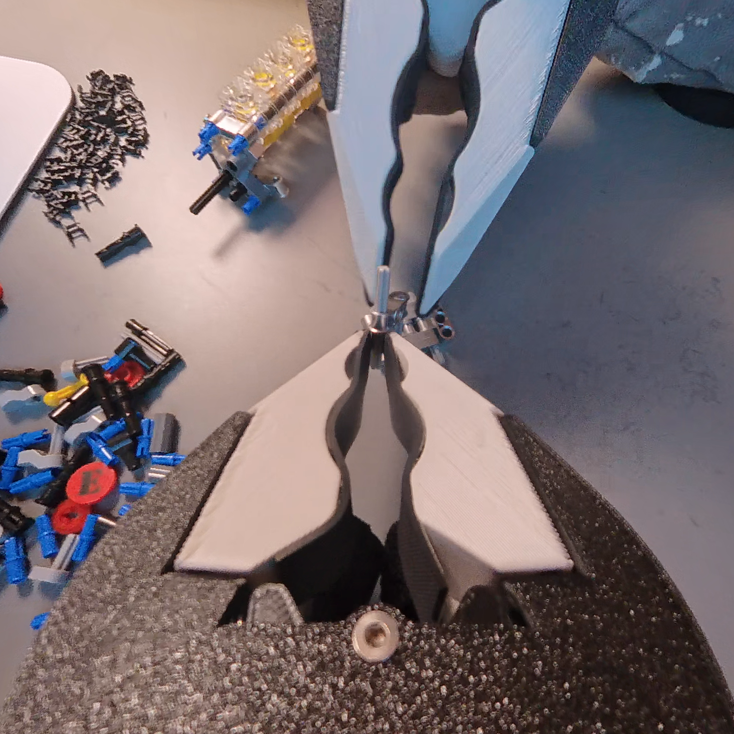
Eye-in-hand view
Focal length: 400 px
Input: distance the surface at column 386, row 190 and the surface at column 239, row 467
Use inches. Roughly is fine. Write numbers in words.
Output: four inches
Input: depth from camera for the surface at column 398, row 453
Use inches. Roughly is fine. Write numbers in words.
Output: seven inches
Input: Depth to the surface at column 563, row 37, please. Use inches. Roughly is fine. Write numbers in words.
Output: five inches
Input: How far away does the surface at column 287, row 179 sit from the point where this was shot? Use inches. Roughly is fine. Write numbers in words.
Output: nine inches
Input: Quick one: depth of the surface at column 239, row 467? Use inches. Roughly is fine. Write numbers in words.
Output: three inches
